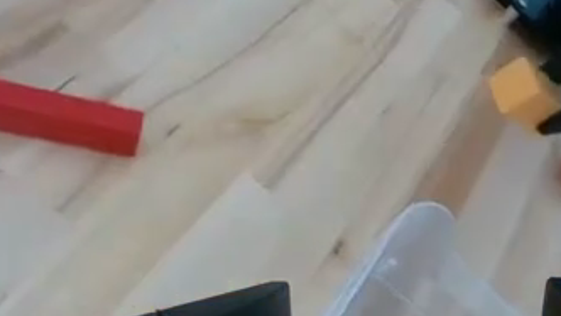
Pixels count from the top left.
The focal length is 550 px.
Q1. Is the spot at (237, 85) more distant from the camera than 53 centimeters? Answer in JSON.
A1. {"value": false}

